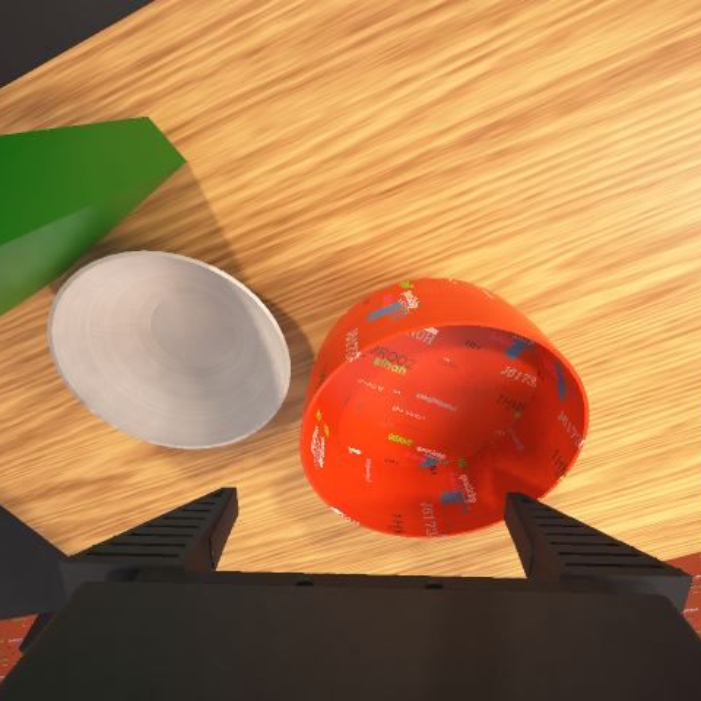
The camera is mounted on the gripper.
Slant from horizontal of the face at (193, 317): 0 deg
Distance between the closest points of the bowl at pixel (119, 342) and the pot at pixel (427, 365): 0.9 cm
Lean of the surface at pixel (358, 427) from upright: 90 deg
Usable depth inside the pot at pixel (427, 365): 4.6 cm
